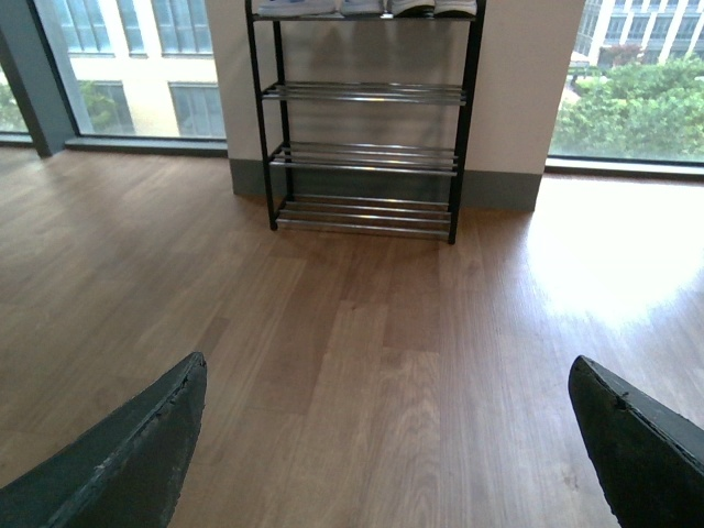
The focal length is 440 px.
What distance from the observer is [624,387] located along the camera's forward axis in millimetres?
84

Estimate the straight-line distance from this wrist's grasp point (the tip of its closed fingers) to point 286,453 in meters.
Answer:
0.61

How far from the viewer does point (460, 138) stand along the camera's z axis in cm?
103.9

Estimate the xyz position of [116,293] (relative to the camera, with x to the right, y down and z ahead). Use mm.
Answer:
(-529, 54, 974)

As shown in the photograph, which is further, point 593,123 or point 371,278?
point 593,123

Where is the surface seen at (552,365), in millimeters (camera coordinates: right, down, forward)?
(359, 173, 781)

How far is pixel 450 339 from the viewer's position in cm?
84.3

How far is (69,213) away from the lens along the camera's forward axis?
129.9 cm

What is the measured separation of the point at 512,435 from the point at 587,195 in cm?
95.7

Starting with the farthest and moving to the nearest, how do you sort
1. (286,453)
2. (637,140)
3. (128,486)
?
(637,140), (286,453), (128,486)

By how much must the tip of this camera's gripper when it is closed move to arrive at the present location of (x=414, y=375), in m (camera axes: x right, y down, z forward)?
(0.101, 0.165, 0.670)

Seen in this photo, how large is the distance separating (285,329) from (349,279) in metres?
0.21

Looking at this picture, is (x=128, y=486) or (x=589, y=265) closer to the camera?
(x=128, y=486)

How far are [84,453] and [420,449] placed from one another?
0.65 meters

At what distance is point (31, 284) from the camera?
1002mm

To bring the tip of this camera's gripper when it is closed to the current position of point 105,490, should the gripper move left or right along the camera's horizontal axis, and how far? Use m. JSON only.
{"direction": "left", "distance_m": 0.045}

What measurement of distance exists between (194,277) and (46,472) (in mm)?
1018

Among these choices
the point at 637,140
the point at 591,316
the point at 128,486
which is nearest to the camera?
the point at 128,486

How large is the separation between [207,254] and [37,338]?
15.65 inches

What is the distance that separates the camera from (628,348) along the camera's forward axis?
81.0cm

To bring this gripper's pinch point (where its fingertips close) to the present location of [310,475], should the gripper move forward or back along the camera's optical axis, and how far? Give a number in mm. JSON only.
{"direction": "forward", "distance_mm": 521}

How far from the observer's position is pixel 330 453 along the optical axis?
2.125 feet

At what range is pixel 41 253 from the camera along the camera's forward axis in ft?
3.66

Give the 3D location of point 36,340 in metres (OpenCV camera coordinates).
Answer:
(-0.619, 0.140, 0.852)

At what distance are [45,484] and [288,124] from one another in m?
1.19

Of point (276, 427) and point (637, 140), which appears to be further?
point (637, 140)

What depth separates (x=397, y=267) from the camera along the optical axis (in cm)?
104.8
